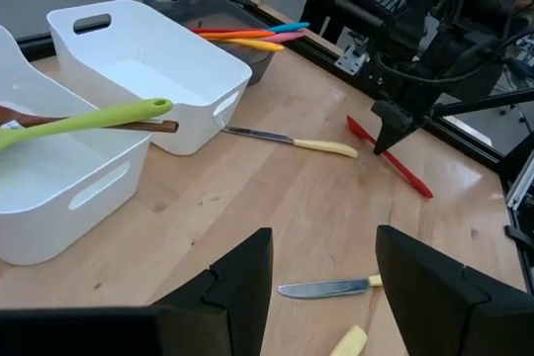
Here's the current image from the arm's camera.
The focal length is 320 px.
From the camera's view, the space between the yellow-handled knife near (321, 290) and the green spoon near (67, 125) lies on which side of the yellow-handled knife near (321, 290), left or right?
A. left B. right

A

If the robot collected items in top-down order as shown in the photo, which of the green spoon near (67, 125) or the yellow-handled knife near (321, 290) would be collected earlier?
A. the yellow-handled knife B. the green spoon

B

Which side of the green spoon near (67, 125) is the yellow-handled knife near (321, 290) on, right or left?
A. right B. left

A

